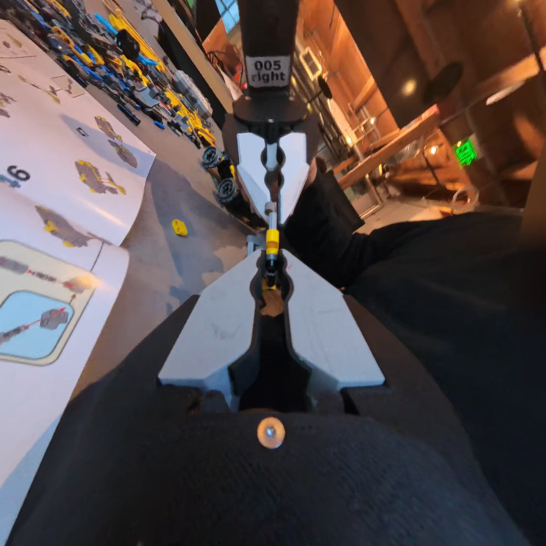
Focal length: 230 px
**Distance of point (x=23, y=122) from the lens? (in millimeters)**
About 122 millimeters from the camera.

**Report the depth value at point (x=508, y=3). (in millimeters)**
Roughly 2332 millimeters from the viewpoint.

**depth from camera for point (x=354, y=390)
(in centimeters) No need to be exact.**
The camera is 6 centimeters from point (x=354, y=390).

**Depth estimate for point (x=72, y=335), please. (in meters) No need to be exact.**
I'd estimate 0.08 meters.

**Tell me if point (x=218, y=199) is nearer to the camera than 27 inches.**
yes

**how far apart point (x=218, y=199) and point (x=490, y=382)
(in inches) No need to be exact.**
About 14 inches apart.

